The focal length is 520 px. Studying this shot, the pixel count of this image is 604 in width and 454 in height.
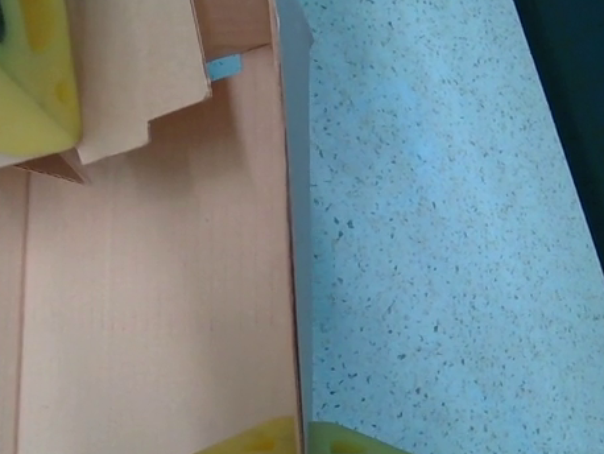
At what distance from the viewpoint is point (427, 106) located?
1.046ft

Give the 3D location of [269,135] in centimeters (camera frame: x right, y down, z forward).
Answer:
(-0.8, -2.2, 12.6)

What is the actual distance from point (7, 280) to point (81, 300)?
24 millimetres

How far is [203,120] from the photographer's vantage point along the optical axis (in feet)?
0.43

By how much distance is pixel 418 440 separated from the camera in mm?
254

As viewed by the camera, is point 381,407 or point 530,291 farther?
point 530,291

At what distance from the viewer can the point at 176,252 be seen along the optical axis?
132 millimetres

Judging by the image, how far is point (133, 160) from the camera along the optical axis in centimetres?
13.6

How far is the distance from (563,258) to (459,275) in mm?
131

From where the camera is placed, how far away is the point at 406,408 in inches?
10.00

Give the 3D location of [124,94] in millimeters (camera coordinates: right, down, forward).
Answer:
(-32, -24, 95)

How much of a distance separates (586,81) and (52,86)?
439 millimetres

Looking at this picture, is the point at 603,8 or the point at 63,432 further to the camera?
the point at 603,8

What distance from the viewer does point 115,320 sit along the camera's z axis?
0.443ft

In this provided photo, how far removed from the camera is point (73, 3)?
100 millimetres

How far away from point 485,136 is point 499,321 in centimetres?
12.4

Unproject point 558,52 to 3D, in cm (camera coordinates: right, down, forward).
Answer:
(21.0, -14.3, 42.9)

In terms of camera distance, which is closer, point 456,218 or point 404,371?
point 404,371

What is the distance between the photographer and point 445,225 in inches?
11.97

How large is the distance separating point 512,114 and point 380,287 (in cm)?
20.0

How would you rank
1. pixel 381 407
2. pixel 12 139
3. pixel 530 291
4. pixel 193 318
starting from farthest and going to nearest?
pixel 530 291 > pixel 381 407 > pixel 193 318 > pixel 12 139

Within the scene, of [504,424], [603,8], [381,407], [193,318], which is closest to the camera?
[193,318]

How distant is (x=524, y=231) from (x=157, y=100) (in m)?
0.32
